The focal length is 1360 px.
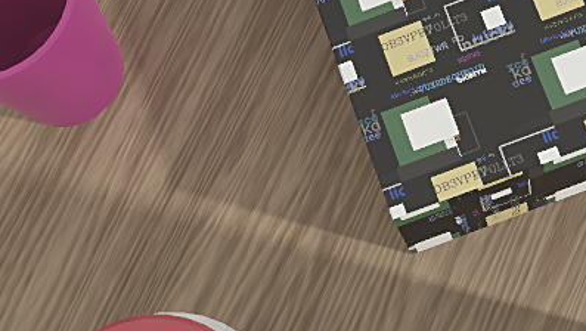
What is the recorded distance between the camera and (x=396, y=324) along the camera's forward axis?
1.834ft

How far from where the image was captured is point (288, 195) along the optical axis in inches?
22.95

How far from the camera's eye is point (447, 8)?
1.713 feet

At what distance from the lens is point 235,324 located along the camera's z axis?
1.878 ft
